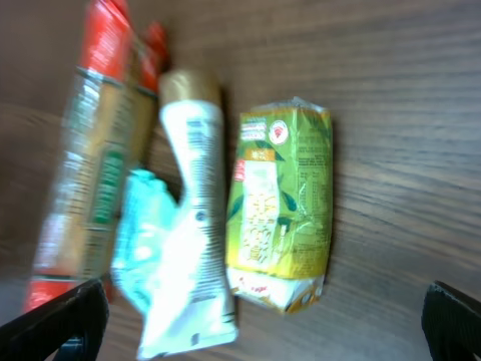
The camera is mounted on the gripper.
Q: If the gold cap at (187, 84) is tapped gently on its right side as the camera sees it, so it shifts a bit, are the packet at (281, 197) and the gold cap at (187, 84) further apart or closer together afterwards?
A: further apart
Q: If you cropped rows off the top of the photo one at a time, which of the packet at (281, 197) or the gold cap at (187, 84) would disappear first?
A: the gold cap
